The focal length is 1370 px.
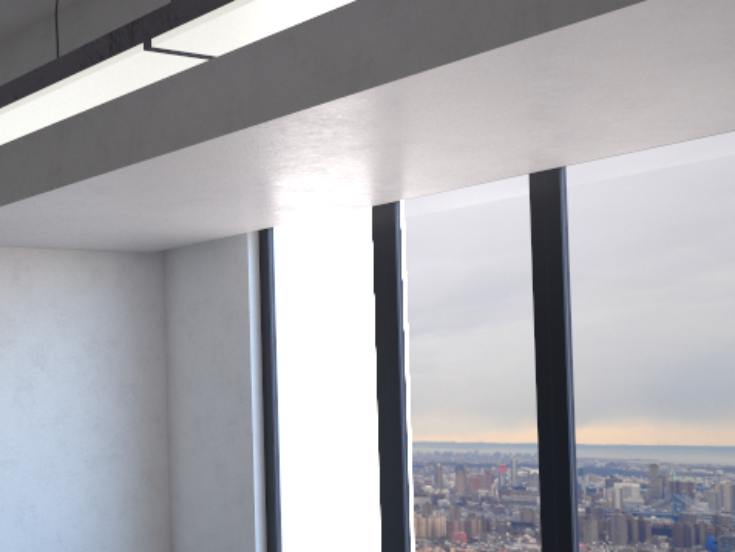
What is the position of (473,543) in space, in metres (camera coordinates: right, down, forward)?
(0.52, 1.33, 6.83)

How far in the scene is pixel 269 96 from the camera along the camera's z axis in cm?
493

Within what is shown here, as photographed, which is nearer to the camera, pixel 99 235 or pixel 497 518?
pixel 497 518

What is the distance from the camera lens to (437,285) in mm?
7096

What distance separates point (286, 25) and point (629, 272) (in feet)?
10.3

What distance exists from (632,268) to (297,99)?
6.65 ft

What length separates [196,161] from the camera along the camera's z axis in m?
5.66

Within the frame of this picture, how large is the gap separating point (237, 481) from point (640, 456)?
2.97m

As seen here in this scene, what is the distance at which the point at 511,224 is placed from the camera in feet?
22.0

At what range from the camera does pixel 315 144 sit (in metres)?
5.41

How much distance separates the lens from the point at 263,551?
8.11 metres

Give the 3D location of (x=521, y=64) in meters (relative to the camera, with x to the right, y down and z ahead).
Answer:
(0.46, -0.64, 4.28)

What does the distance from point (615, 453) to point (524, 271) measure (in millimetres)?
997

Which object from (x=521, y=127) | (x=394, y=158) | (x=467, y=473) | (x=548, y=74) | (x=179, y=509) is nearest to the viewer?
(x=548, y=74)

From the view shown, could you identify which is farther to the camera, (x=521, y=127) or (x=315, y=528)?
(x=315, y=528)

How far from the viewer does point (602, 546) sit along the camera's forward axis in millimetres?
6207

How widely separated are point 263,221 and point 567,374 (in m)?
2.05

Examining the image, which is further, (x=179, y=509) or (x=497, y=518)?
(x=179, y=509)

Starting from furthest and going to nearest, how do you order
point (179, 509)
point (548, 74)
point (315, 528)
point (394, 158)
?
1. point (179, 509)
2. point (315, 528)
3. point (394, 158)
4. point (548, 74)

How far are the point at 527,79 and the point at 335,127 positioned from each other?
88 centimetres

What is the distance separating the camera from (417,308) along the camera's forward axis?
23.6 feet

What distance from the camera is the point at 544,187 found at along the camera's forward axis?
655cm

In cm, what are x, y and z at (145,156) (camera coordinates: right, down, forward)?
(-91, -49, 559)
